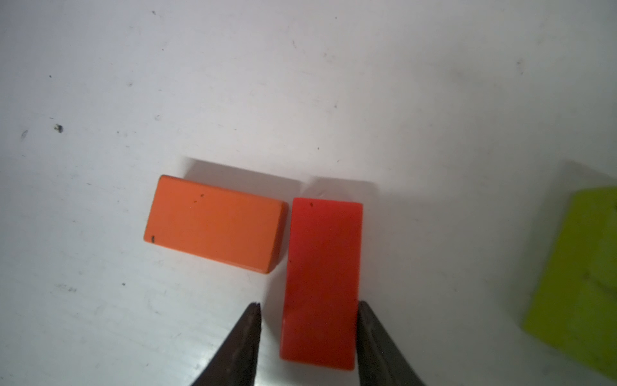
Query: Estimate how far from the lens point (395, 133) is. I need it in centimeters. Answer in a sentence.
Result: The z-distance from the camera to point (395, 133) is 10.1 centimeters.
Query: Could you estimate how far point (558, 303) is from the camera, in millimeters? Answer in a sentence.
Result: Along the camera's viewing axis, point (558, 303) is 82 millimeters out.
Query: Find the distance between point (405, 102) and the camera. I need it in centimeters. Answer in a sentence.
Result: The range from the camera to point (405, 102) is 10.2 centimeters.
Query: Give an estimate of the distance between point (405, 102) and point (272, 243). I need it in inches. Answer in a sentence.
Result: Between point (405, 102) and point (272, 243), the distance is 3.4 inches.
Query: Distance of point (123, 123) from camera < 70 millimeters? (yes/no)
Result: No
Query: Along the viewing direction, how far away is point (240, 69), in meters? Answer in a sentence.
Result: The estimated depth of point (240, 69) from the camera is 0.112 meters.
